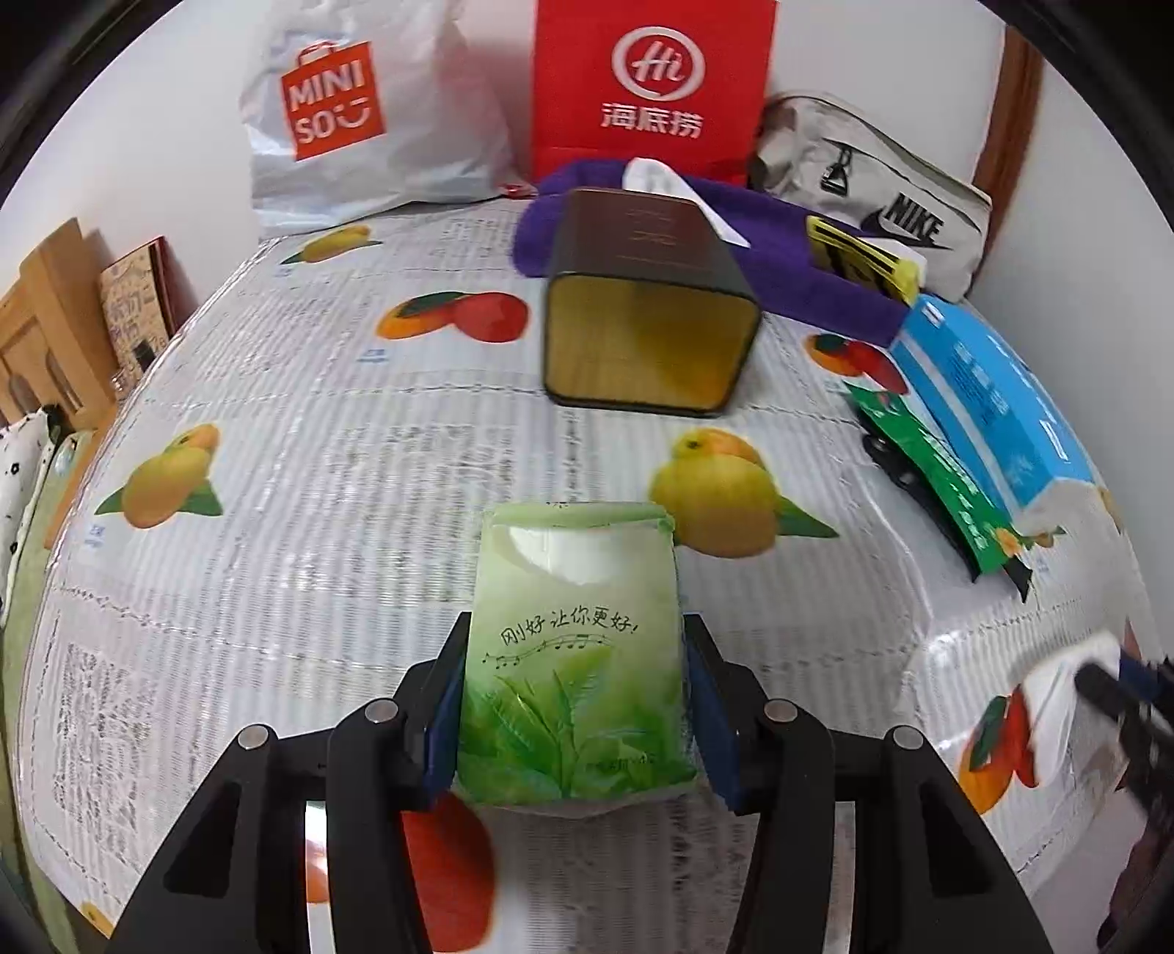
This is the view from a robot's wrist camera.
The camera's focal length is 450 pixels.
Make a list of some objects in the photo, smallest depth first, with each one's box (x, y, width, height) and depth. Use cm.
1. green snack packet: [457, 503, 239, 303], 9.1 cm
2. black and gold box: [544, 189, 218, 226], 14.6 cm
3. purple fabric bin: [512, 159, 396, 187], 23.0 cm
4. yellow packet: [806, 216, 114, 90], 25.7 cm

